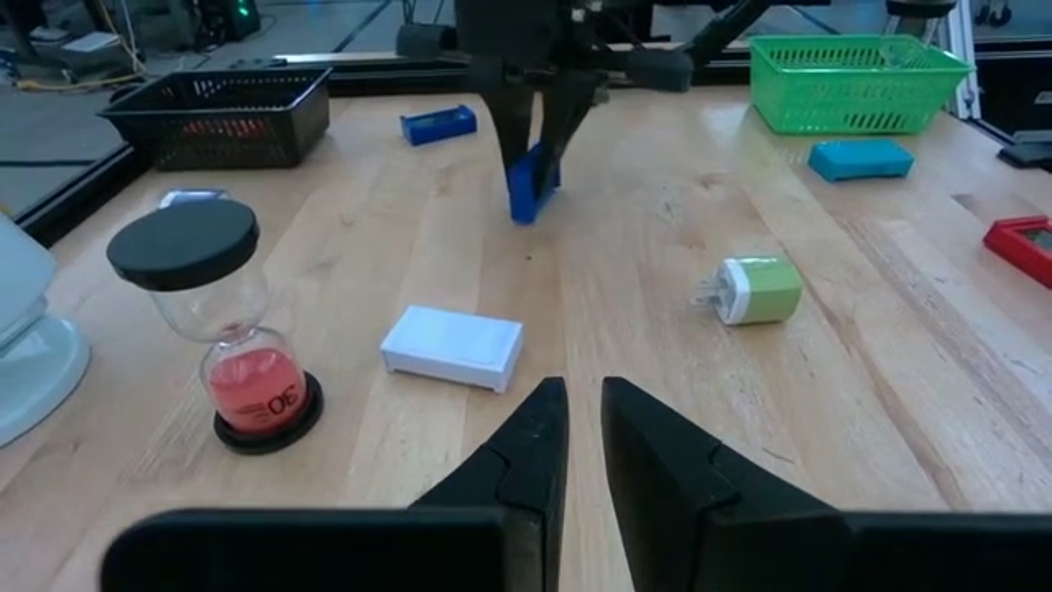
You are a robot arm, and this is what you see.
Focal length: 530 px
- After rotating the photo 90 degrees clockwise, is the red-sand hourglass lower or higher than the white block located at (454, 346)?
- Higher.
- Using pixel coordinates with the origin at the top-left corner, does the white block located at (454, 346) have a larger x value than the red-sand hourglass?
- Yes.
